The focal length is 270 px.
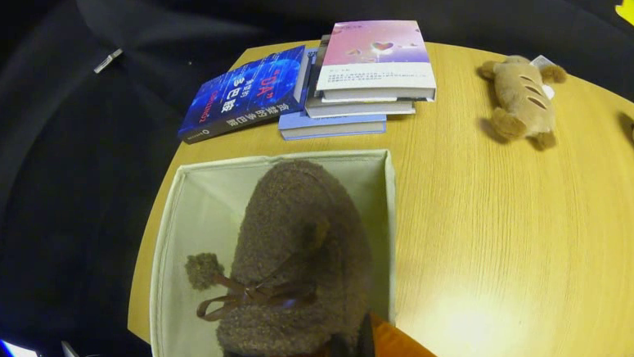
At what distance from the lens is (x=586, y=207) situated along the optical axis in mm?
254

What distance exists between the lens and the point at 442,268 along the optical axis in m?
0.289

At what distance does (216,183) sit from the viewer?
0.260 metres

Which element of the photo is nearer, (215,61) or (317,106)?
(317,106)

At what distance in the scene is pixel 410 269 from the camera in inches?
11.87

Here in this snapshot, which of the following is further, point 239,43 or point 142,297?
point 239,43

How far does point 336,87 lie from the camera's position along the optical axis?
35.0 cm

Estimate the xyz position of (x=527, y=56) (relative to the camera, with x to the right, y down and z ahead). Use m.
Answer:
(0.518, -0.403, 0.471)

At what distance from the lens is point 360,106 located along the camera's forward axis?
379 mm

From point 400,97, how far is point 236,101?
27.6 cm

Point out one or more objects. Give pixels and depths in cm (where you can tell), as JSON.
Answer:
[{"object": "cream fabric storage box", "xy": [189, 219], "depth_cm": 24.6}, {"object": "fuzzy brown shoe", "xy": [303, 237]}, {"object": "brown plush toy", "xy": [520, 101], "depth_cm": 31.3}, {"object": "wooden table", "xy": [520, 252], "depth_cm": 26.3}, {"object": "dark blue book", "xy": [246, 95], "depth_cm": 44.3}]

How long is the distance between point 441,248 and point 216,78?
1.916ft

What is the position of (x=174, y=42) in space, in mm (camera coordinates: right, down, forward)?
(-487, -528, 686)

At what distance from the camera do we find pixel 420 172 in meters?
0.366

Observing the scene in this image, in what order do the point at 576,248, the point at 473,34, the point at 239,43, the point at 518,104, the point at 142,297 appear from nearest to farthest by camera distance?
1. the point at 576,248
2. the point at 518,104
3. the point at 142,297
4. the point at 473,34
5. the point at 239,43

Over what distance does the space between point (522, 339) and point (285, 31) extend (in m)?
0.924

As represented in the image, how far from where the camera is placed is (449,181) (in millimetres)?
346

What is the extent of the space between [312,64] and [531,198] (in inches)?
16.81
